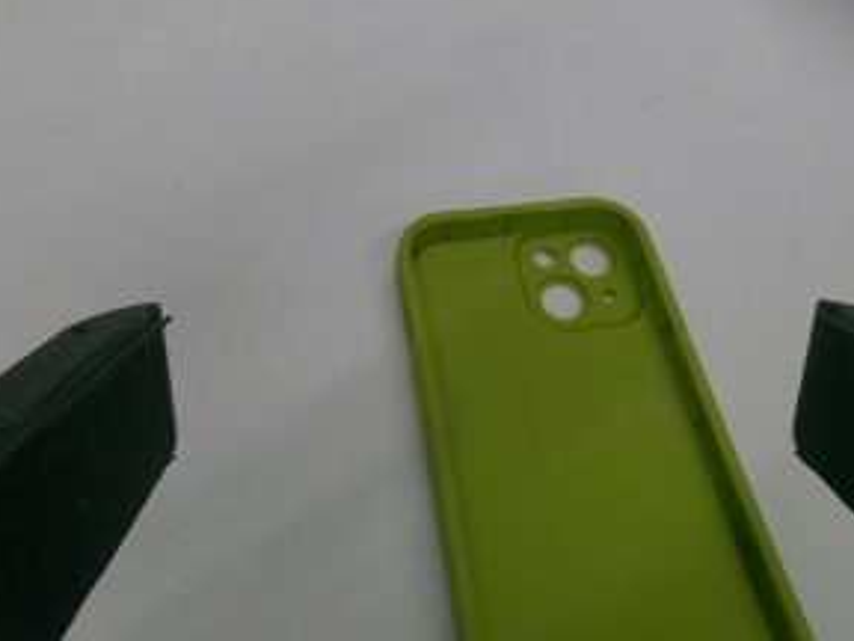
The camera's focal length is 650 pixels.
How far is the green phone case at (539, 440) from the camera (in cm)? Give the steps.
Physical span ≈ 7.7 cm
Endpoints: (430, 459), (717, 410)
Apparent span = √((717 - 430)² + (459 - 410)²) = 291 px
Distance from the camera = focal length · physical span / apparent span = 650 · 7.7 / 291 = 17.2 cm
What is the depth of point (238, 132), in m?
0.22
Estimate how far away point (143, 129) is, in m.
0.22
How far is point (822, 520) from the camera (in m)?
0.16
